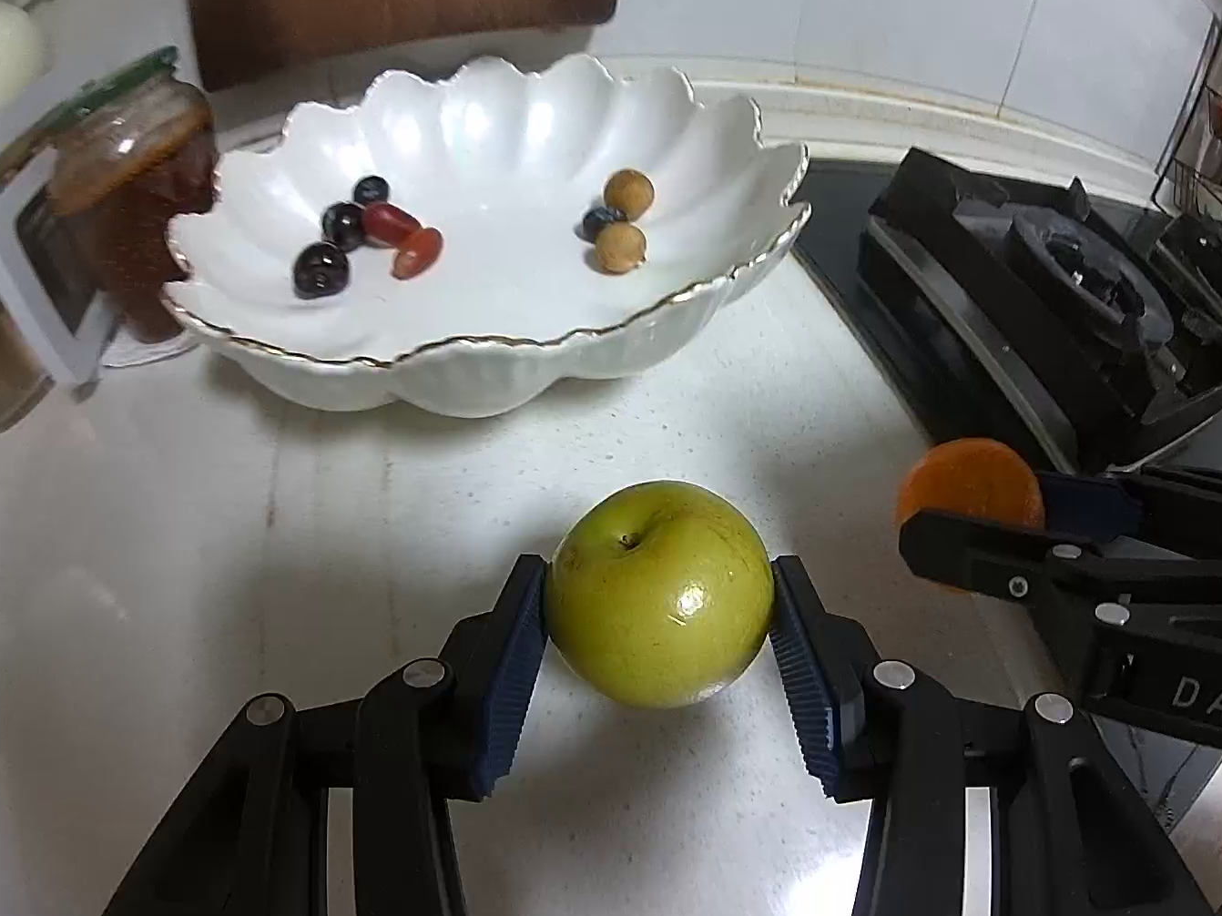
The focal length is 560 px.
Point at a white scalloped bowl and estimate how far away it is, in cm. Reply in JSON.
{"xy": [499, 157], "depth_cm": 30.7}
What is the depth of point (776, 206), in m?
0.210
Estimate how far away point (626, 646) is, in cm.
9.3
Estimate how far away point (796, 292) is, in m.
0.264
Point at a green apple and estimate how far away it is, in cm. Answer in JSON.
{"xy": [661, 589], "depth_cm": 9.6}
